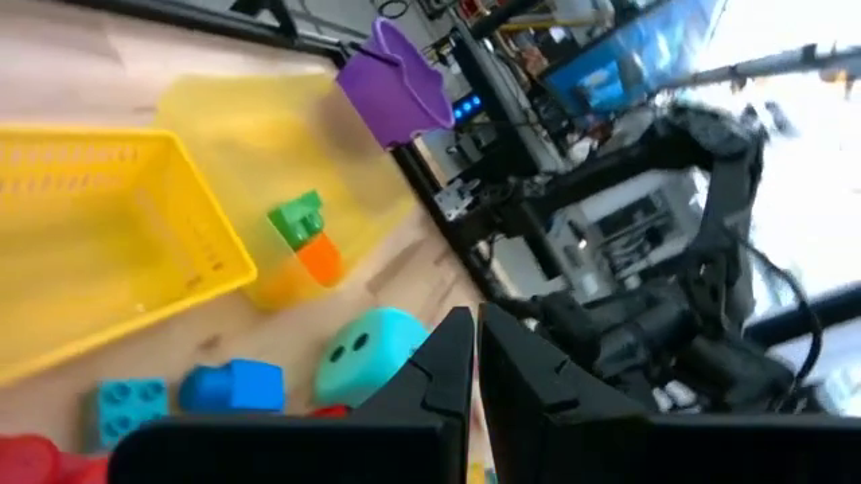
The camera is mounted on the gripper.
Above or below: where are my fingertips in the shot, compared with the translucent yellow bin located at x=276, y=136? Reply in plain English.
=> The fingertips appear below the translucent yellow bin located at x=276, y=136 in the shot.
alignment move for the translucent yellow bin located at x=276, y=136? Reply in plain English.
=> The in-plane displacement between the gripper axis and the translucent yellow bin located at x=276, y=136 amounts to 185 mm to the left and 6 mm up.
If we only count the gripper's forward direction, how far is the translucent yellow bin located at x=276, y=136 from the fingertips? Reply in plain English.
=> Measured along the approach axis, the fingertips are short of the translucent yellow bin located at x=276, y=136 by 393 mm.
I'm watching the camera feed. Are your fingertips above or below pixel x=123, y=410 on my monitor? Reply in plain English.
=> The fingertips appear above pixel x=123, y=410 in the image.
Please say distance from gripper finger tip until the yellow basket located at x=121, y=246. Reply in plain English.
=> Distance from the fingertips to the yellow basket located at x=121, y=246: 275 mm.
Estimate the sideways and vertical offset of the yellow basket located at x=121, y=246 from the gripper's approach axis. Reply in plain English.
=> To line the gripper up with the yellow basket located at x=121, y=246 in its own frame, it should move 215 mm to the left and 41 mm down.
